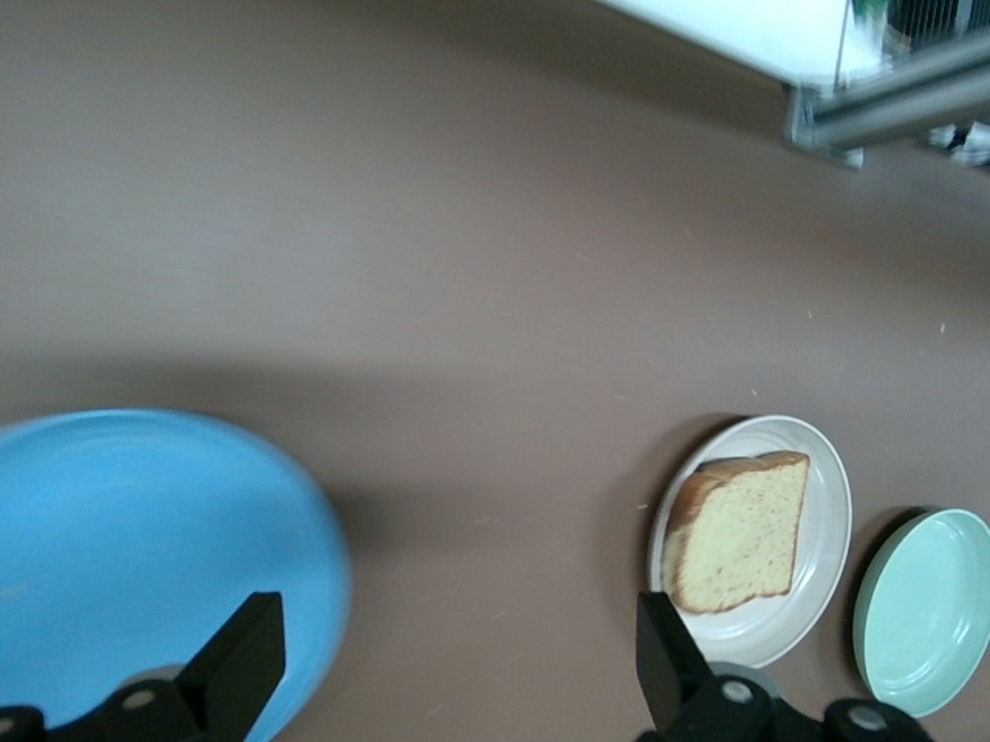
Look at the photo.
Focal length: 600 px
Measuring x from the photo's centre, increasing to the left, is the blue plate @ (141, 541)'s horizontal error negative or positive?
Positive
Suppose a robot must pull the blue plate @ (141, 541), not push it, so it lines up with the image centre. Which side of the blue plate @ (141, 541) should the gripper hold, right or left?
Right
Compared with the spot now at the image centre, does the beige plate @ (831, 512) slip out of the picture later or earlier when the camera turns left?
Earlier
